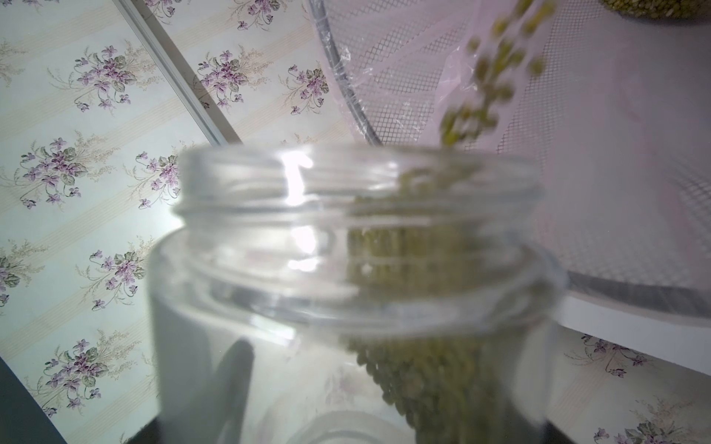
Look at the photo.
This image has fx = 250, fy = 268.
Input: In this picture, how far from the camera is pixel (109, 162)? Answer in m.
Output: 0.532 metres.
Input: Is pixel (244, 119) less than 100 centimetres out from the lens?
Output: Yep.
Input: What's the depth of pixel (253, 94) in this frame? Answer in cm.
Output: 59.7 centimetres.
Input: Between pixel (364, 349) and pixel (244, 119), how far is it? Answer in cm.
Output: 54.8 centimetres.
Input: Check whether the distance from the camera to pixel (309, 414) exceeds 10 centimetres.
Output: Yep.
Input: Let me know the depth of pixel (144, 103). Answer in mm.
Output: 546 millimetres.
